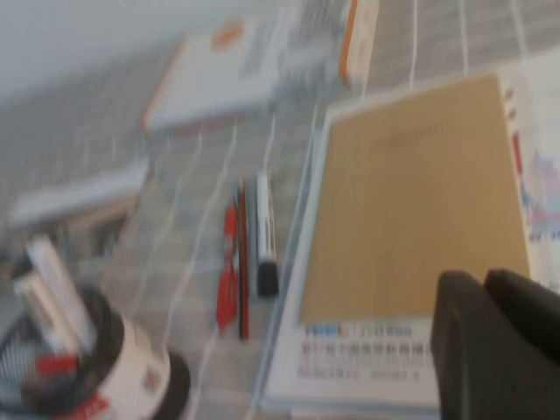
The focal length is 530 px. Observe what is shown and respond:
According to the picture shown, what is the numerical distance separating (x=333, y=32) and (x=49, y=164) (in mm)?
418

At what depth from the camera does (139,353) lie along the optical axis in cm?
34.5

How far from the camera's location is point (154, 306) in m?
0.45

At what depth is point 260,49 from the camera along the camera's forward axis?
603mm

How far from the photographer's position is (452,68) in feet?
1.56

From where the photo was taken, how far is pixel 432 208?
13.82 inches

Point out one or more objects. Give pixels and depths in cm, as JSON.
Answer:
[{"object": "notebook", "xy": [411, 193], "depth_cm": 36.7}]

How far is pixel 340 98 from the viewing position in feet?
1.70

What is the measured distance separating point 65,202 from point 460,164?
1.502ft

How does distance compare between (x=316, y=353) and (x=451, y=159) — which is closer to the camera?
(x=316, y=353)

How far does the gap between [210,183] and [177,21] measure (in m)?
0.40

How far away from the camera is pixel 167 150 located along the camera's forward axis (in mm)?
609

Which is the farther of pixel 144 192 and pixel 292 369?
pixel 144 192

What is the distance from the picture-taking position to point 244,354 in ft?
1.23

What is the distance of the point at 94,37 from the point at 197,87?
34.4 cm

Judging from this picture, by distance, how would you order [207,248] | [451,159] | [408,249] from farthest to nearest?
1. [207,248]
2. [451,159]
3. [408,249]

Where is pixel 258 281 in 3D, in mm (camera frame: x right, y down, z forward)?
(-11, 50, 400)

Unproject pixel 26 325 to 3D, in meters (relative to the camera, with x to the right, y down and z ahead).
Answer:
(-0.162, 0.072, 0.350)
